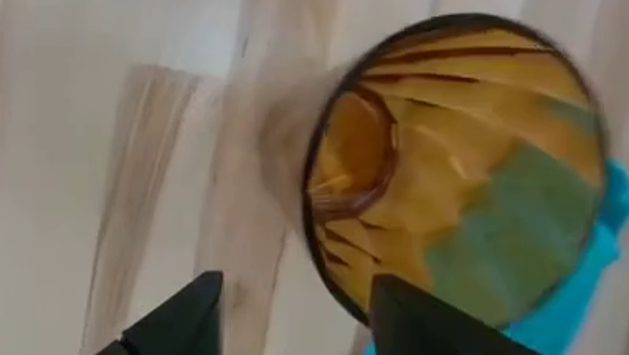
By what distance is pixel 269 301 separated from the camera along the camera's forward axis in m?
0.253

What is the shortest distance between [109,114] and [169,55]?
35mm

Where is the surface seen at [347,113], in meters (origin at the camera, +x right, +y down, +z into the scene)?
(0.014, -0.029, 0.247)

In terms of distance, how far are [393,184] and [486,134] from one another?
0.204 ft

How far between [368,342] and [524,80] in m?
0.160

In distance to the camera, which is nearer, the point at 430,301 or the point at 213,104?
the point at 430,301

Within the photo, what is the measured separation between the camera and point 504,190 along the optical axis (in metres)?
0.184

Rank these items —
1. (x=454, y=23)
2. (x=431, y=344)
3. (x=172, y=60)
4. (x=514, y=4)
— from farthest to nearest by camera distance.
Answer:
(x=514, y=4), (x=172, y=60), (x=454, y=23), (x=431, y=344)

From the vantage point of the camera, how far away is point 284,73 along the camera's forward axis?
24.1 cm

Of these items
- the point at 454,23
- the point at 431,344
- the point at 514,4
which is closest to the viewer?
the point at 431,344

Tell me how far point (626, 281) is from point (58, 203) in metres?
0.307

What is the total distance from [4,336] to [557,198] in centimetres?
22.0

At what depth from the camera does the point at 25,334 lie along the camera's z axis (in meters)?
0.217

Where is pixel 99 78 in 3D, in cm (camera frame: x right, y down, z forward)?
(-8.9, -4.1, 21.5)

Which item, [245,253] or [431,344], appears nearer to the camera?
[431,344]

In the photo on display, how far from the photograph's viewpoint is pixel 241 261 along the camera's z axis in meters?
0.246

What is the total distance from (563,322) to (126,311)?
0.731 feet

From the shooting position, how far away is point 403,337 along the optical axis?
0.089 m

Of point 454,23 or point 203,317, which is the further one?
point 454,23

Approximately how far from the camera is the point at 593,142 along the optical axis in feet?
0.526

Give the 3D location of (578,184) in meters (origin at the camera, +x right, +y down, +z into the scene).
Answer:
(0.076, 0.002, 0.165)

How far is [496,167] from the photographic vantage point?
18.6cm

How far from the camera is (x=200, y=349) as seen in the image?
0.253ft
